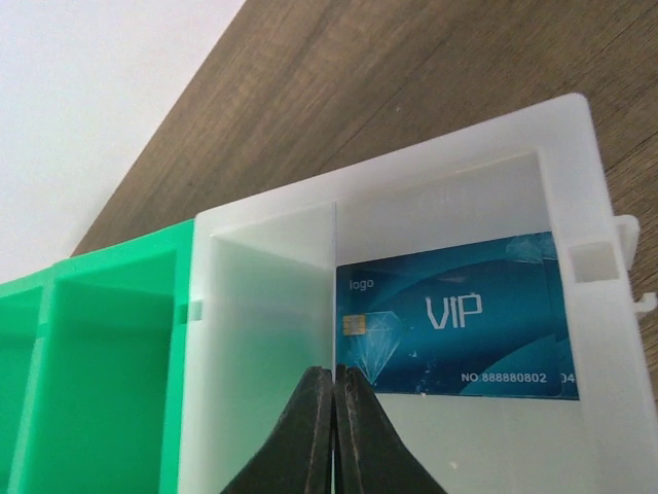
farther one between the point at (33, 176) and the point at (487, 67): the point at (33, 176)
the point at (92, 25) depth value: 0.27 m
closer: the point at (28, 21) or the point at (52, 304): the point at (52, 304)
nearest pick (the point at (529, 78), the point at (343, 54)): the point at (529, 78)
d(the point at (529, 78), the point at (92, 25)): 0.27 m
